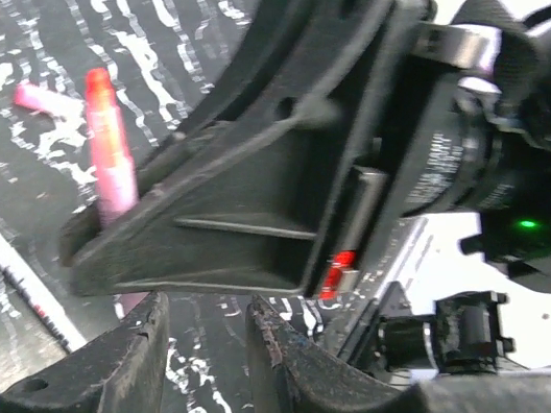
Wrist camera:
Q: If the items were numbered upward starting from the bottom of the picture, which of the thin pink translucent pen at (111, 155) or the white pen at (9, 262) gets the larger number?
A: the thin pink translucent pen
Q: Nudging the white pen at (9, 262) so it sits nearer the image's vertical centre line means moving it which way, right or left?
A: right
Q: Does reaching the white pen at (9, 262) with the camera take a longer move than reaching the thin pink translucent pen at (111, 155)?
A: yes
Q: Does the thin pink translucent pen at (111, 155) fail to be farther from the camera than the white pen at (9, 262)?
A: yes
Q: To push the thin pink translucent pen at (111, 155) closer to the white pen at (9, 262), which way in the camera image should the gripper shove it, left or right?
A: left
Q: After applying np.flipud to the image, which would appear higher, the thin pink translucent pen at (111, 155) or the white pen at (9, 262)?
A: the white pen
